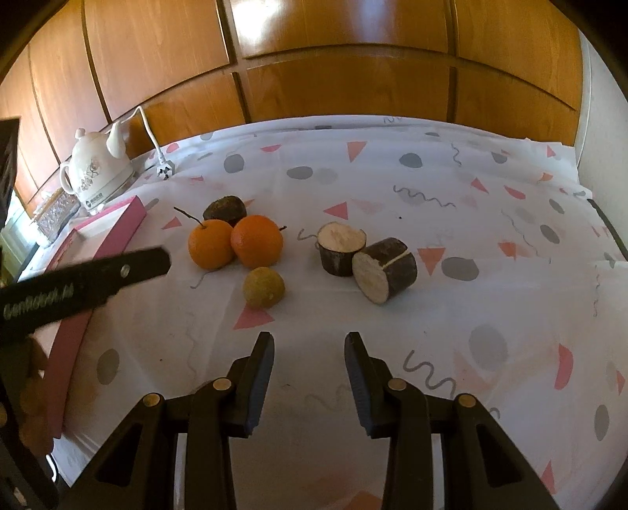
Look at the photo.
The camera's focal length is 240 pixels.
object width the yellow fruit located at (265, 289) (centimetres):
2.6
